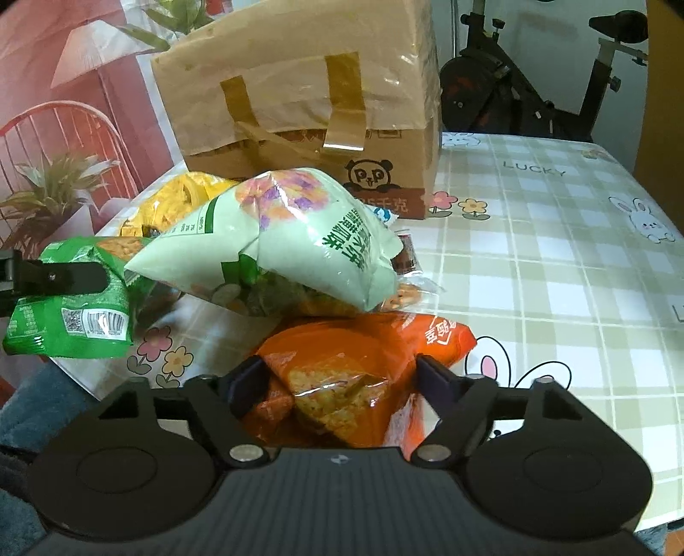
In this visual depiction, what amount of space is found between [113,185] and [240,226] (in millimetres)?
625

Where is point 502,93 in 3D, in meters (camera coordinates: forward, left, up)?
(1.001, -0.656, 0.767)

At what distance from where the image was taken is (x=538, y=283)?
0.216 meters

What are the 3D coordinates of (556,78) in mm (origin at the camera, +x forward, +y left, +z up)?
(903, -915, 865)

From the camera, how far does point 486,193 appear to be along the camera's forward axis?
0.318 meters

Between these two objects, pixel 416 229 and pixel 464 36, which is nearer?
pixel 416 229

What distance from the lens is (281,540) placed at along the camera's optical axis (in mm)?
34

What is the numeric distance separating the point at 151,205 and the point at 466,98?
1402 mm

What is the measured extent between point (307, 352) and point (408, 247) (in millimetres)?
179

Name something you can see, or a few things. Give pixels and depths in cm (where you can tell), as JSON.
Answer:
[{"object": "taped cardboard box", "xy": [299, 94], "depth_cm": 24.2}, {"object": "checked bunny tablecloth", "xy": [556, 257], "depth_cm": 23.1}, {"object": "exercise bike", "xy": [535, 86]}, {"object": "orange snack bag", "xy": [342, 355], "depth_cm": 11.4}, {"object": "pale green bag", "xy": [291, 240], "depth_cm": 12.9}, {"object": "yellow bag", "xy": [184, 201], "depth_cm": 24.4}]

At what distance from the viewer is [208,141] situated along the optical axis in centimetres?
30.7

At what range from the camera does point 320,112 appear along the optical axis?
249 mm

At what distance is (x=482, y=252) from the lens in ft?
0.831

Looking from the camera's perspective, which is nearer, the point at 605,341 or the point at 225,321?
the point at 605,341

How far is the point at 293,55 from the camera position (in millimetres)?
215

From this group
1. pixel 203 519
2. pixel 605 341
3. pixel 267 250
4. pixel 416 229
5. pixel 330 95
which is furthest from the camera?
pixel 416 229

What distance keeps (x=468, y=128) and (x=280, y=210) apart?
4.773 ft

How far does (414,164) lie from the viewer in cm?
26.0
